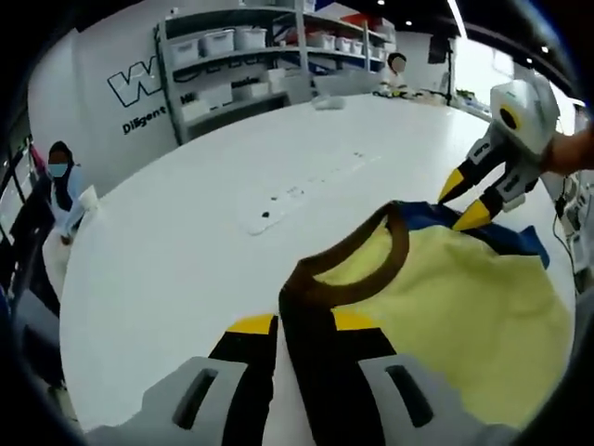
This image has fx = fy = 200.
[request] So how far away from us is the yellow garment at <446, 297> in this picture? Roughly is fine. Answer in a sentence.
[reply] The yellow garment at <446, 297> sits about 14 centimetres away.
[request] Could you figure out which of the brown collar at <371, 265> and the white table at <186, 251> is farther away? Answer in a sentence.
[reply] The white table is the more distant one.
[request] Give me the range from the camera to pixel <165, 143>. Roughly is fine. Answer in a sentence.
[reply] That's 172 centimetres.
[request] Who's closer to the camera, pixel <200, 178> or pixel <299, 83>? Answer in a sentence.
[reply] Pixel <200, 178> is closer.
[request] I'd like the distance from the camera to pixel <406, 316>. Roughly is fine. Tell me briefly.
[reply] About 14 centimetres from the camera.
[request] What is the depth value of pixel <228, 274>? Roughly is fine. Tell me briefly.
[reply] Looks like 19 centimetres.
